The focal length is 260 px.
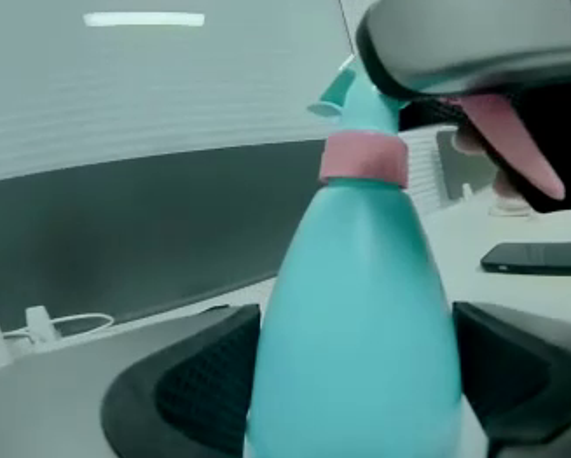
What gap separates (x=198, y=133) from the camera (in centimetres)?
49.9

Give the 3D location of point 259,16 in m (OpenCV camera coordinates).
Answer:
(-0.091, -0.499, 0.520)

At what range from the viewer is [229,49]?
0.51 meters

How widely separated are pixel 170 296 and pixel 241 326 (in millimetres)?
410

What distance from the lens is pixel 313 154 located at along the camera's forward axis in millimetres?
523

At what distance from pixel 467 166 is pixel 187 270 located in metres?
0.88

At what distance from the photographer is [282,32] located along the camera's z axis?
0.54 m

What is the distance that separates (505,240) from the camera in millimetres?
310

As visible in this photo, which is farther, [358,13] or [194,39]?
[358,13]

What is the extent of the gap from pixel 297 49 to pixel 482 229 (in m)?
0.59

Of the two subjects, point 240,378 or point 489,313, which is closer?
point 489,313

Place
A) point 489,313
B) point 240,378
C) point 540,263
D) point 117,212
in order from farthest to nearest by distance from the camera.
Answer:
point 117,212 → point 540,263 → point 240,378 → point 489,313

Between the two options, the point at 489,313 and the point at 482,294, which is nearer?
the point at 489,313

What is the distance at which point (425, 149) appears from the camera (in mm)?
698

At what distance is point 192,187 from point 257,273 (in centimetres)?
18.6

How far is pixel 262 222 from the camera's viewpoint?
49.3 cm

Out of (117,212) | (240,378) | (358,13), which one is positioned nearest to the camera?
(240,378)

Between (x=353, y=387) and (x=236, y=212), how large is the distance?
0.43 meters

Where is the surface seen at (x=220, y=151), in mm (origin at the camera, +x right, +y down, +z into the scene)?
(-117, -133, 458)

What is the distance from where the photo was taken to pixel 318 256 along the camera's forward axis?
0.07 m

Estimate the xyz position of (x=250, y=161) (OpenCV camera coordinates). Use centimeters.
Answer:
(-6.6, -12.0, 47.8)

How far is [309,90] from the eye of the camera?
57.4 centimetres

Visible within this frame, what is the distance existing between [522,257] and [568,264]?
0.185 ft
